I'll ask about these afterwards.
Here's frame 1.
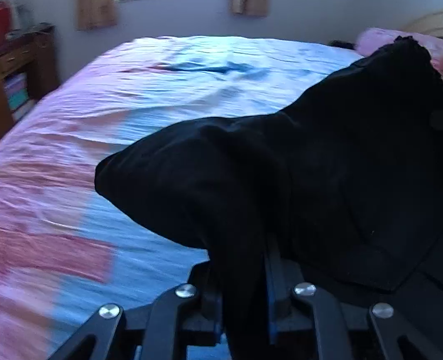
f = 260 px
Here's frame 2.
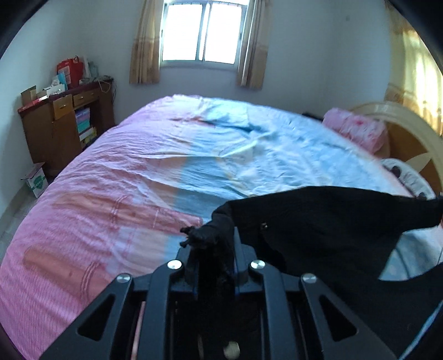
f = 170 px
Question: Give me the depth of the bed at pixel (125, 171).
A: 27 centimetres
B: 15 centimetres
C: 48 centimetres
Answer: A

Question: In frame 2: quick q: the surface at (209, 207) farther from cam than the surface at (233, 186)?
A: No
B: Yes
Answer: A

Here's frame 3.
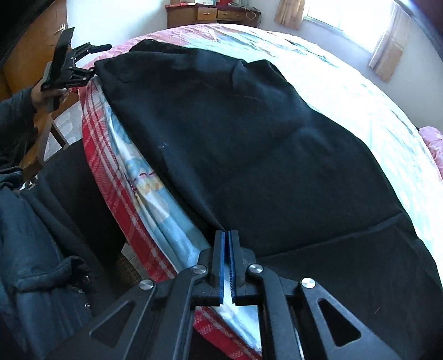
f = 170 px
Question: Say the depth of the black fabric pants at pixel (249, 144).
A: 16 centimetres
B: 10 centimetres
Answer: A

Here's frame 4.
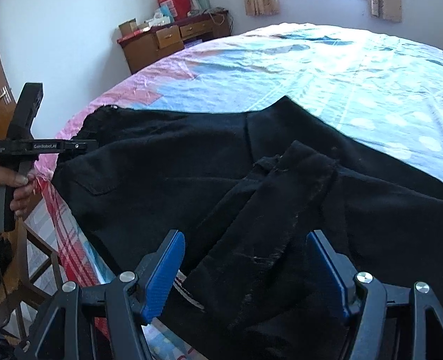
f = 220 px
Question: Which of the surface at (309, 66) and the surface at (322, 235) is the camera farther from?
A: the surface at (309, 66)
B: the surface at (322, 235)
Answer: A

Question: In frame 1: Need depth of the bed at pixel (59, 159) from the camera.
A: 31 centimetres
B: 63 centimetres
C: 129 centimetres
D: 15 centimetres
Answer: A

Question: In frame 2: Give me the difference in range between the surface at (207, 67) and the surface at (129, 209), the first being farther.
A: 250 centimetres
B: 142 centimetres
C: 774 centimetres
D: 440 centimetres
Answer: B

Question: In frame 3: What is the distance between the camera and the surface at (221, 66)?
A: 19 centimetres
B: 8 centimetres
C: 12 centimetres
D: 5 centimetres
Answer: A

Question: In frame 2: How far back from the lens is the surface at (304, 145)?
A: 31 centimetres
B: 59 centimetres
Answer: B

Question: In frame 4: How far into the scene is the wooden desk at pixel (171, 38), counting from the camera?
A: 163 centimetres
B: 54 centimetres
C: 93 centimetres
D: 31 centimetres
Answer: A

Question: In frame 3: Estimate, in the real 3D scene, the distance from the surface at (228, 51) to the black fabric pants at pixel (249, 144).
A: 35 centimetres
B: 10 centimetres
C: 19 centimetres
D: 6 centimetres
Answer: A

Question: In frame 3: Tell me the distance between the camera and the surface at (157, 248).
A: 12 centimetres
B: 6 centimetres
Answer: A

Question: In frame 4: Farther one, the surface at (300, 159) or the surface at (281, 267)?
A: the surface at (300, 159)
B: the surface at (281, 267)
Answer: A

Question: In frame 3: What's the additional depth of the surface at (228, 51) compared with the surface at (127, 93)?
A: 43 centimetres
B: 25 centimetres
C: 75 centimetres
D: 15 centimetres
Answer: D

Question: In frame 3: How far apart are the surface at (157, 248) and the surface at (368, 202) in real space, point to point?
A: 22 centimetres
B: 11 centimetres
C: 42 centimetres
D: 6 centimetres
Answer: A

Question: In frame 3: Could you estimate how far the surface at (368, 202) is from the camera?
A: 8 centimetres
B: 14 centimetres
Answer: B

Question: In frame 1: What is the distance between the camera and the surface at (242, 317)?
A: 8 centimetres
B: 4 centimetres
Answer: A

